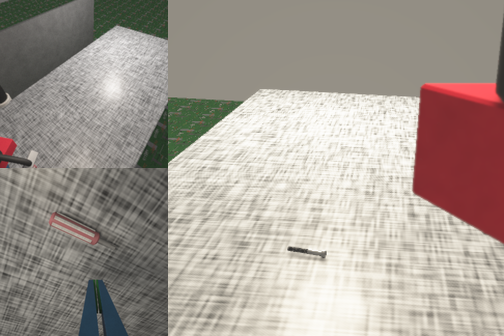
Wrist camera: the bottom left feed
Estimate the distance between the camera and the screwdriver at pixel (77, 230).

About 18.8 cm from the camera.

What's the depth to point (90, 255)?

Point (90, 255) sits about 23.2 cm away.

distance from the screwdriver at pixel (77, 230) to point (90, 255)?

I get 6.1 cm.

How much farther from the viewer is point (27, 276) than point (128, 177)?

7.3 cm farther.

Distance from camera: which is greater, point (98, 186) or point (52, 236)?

It's point (52, 236).

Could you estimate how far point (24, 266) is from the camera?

23.9 cm from the camera.

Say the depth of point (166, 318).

Approximately 32.3 cm.

